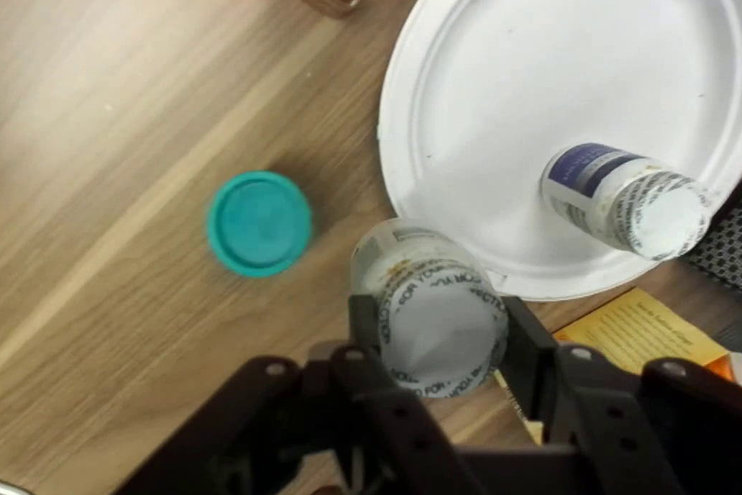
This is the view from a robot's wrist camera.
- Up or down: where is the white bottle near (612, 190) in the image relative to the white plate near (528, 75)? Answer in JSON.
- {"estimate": "down"}
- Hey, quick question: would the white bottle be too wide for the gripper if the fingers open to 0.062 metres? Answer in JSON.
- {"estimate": false}
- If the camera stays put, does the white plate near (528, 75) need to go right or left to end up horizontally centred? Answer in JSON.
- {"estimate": "left"}
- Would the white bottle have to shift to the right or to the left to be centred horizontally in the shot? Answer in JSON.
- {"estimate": "left"}
